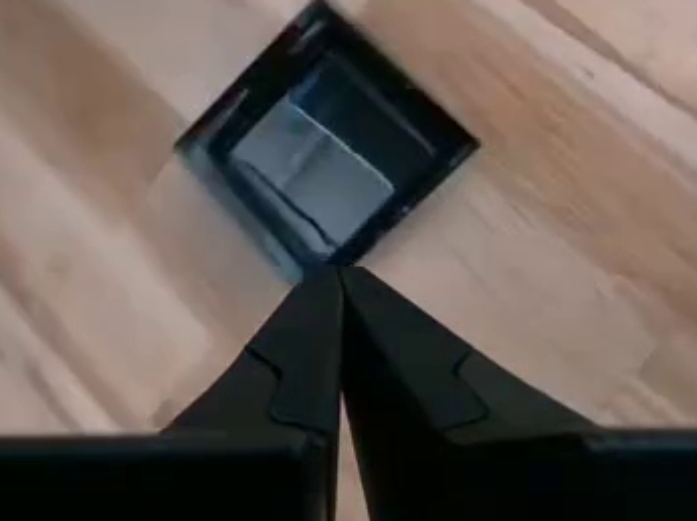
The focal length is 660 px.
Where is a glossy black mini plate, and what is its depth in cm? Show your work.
Pixel: (322, 146)
Edge pixels: (244, 225), (399, 69)
Apparent span = sqrt((399 - 244)^2 + (225 - 69)^2) = 220 px
Real span: about 6.5 cm
Depth = focal length * real span / apparent span = 660 * 6.5 / 220 = 19.5 cm
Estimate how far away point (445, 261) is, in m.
0.18
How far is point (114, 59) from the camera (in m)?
0.22
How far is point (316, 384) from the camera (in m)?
0.07
